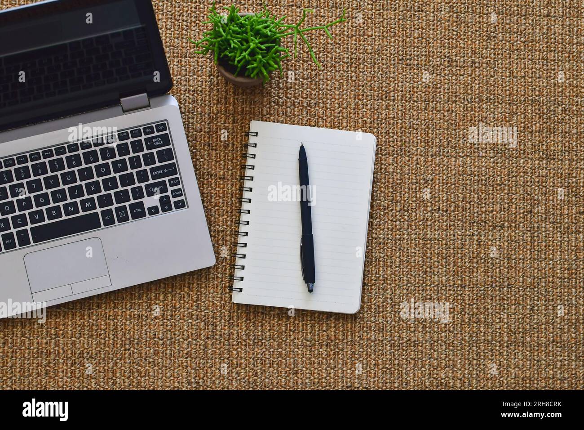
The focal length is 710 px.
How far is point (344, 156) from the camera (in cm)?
76.2
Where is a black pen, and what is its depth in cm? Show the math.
Pixel: (306, 224)
Edge pixels: (301, 144), (309, 292)
Span in pixels = √((309 − 301)² + (292 − 144)²) = 148 px
Physical span ≈ 15.5 cm
Distance = focal length × physical span ÷ span in pixels = 710 × 15.5 ÷ 148 = 74.4 cm
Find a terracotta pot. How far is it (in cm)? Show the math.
Pixel: (239, 77)
Edge pixels: (237, 13), (239, 86)
Span in pixels = √((239 − 237)² + (86 − 13)²) = 73 px
Physical span ≈ 7.4 cm
Distance = focal length × physical span ÷ span in pixels = 710 × 7.4 ÷ 73 = 72.0 cm
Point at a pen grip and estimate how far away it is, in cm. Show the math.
Pixel: (307, 258)
Edge pixels: (306, 235), (309, 282)
Span in pixels = √((309 − 306)² + (282 − 235)²) = 47 px
Physical span ≈ 5.0 cm
Distance = focal length × physical span ÷ span in pixels = 710 × 5.0 ÷ 47 = 75.5 cm
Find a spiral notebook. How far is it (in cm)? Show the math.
Pixel: (282, 217)
Edge pixels: (293, 307), (314, 128)
Span in pixels = √((314 − 293)² + (307 − 128)²) = 180 px
Physical span ≈ 19.2 cm
Distance = focal length × physical span ÷ span in pixels = 710 × 19.2 ÷ 180 = 75.7 cm
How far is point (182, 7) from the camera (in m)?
0.766
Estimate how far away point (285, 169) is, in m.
0.757
